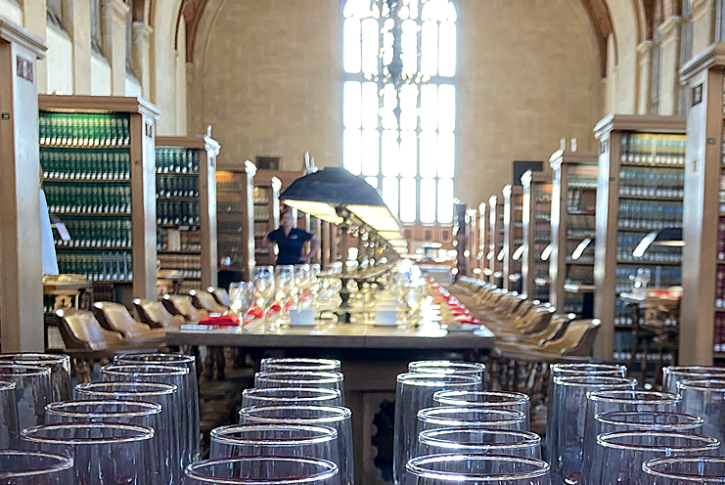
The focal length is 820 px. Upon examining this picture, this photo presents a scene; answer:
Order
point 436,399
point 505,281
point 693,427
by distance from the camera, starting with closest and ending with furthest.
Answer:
1. point 693,427
2. point 436,399
3. point 505,281

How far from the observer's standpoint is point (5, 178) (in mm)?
5754

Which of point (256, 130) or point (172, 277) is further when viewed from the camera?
point (256, 130)

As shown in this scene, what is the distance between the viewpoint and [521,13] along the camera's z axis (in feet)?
67.9

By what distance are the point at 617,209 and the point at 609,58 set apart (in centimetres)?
1258

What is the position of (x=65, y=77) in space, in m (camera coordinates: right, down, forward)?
(-4.57, -2.54, 12.98)

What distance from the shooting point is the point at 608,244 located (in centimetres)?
860

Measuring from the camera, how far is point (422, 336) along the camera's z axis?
4.01m

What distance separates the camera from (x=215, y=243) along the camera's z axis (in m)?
10.9

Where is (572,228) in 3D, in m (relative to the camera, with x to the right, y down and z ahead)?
(2.62, -0.18, 10.15)

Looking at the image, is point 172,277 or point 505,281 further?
point 505,281

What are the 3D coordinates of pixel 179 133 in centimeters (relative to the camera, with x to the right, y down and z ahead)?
(-425, -254, 1950)

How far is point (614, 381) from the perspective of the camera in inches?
64.5

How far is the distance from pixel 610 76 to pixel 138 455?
66.5 ft

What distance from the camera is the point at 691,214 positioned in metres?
6.41

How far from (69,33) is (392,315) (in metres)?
10.6

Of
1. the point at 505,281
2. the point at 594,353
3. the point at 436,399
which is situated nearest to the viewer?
the point at 436,399

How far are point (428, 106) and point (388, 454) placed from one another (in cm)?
1795

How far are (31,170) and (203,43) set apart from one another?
50.2ft

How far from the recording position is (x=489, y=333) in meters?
4.12

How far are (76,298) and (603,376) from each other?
754cm

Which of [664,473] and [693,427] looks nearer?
[664,473]

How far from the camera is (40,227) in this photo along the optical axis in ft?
20.5
